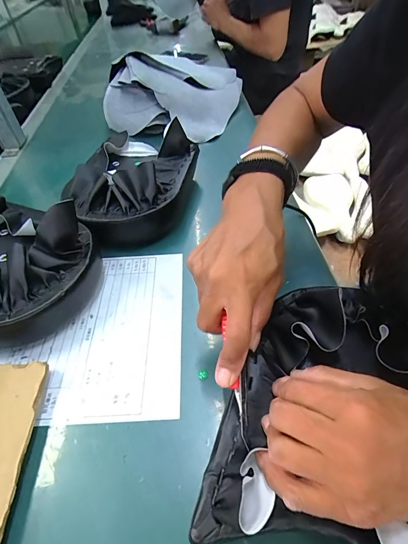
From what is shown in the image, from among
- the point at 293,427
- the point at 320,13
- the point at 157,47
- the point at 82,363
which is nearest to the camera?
the point at 293,427

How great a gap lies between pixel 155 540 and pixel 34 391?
0.514ft

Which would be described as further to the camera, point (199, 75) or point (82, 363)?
point (199, 75)

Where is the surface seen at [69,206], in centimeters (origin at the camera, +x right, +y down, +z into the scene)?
(-14.0, -6.8, 32.4)

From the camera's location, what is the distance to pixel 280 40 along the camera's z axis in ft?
3.303

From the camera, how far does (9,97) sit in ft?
2.488

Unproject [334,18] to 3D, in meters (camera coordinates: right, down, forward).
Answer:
(0.794, -1.542, 1.898)

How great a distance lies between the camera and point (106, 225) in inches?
15.43

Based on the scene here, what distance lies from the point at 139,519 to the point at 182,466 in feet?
0.151

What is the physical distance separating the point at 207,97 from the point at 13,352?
2.009 feet

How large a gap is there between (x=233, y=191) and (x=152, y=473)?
0.804 ft

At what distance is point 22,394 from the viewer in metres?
0.280

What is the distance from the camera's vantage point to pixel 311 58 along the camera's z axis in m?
1.962

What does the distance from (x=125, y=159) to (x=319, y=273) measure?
0.346 m

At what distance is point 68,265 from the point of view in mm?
335

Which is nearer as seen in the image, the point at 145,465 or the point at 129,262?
the point at 145,465

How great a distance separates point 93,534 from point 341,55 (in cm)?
44.9

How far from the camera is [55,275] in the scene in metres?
0.324

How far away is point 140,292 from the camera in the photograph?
38.1cm

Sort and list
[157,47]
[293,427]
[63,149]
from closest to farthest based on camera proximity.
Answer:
[293,427] → [63,149] → [157,47]

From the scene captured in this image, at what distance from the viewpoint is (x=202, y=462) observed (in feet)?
0.838

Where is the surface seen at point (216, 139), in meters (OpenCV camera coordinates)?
(0.026, -0.274, 0.642)

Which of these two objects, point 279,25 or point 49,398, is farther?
point 279,25
